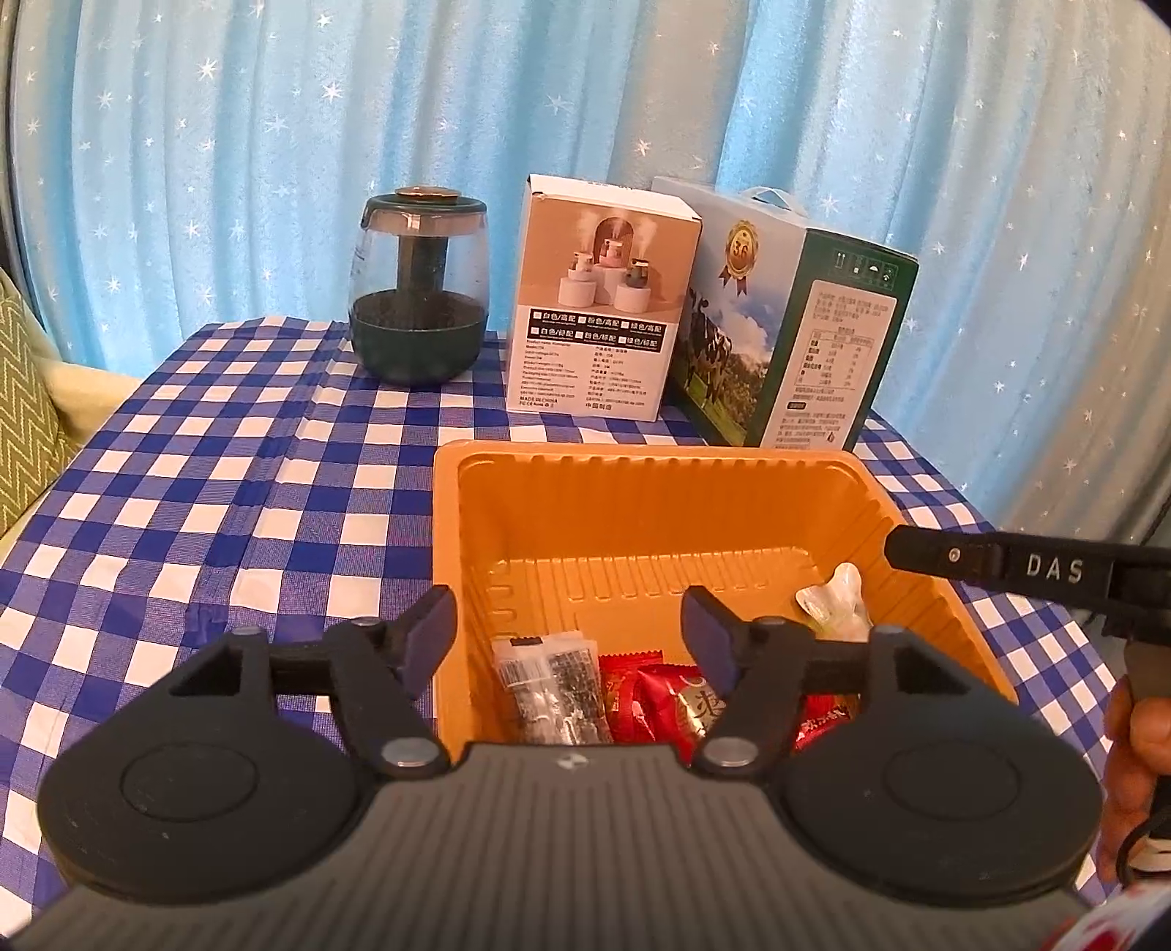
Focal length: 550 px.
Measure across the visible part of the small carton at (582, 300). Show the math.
True size ≈ 13.2 cm
Edge pixels: (516, 291), (679, 314)
Size in pixels = √((679 - 516)² + (314 - 291)²) = 165 px
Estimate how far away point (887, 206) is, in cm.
57.2
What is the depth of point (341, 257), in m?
0.697
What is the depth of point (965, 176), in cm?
55.2
